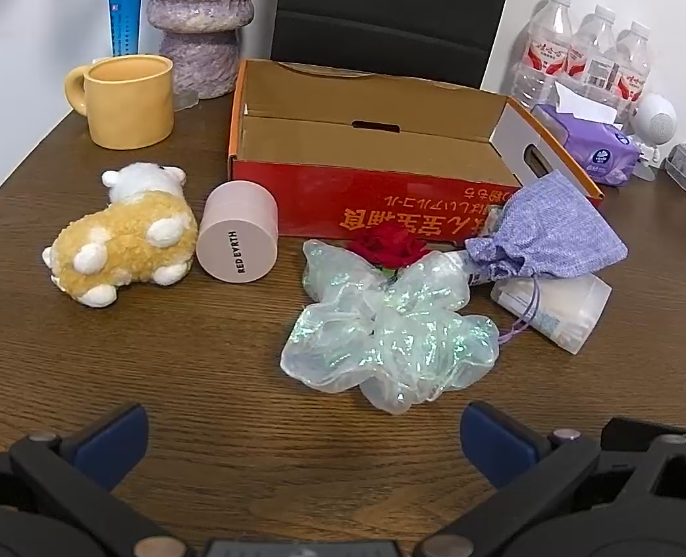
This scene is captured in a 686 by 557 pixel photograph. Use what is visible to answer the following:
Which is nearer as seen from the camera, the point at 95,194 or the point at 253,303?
the point at 253,303

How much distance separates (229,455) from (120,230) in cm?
15.4

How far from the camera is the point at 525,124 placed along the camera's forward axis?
20.70 inches

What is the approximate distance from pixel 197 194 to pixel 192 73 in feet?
0.736

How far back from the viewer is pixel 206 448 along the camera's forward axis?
0.244 meters

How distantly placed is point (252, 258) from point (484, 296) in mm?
181

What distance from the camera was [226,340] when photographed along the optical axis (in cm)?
30.1

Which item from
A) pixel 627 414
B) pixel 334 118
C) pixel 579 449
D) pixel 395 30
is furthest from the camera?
pixel 334 118

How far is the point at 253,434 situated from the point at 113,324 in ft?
0.393

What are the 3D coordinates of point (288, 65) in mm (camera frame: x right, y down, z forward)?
(-56, -233, 501)

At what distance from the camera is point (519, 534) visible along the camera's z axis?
0.064 metres

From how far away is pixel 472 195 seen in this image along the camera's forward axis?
1.235 ft

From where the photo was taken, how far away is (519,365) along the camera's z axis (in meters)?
0.330

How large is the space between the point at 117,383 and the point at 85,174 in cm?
24.6

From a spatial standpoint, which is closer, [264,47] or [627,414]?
[627,414]

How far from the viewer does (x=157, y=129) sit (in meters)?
0.463

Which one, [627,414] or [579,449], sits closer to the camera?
[579,449]

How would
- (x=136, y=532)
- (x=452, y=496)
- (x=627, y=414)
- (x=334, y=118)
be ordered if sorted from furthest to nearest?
1. (x=334, y=118)
2. (x=627, y=414)
3. (x=452, y=496)
4. (x=136, y=532)

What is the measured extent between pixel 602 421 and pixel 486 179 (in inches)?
12.08

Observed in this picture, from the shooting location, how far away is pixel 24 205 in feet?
1.199

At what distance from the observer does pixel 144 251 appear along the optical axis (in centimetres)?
29.3

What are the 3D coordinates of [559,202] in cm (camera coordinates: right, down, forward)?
(17.2, -6.0, 36.0)

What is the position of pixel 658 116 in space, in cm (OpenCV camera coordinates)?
(48.4, -24.5, 60.9)
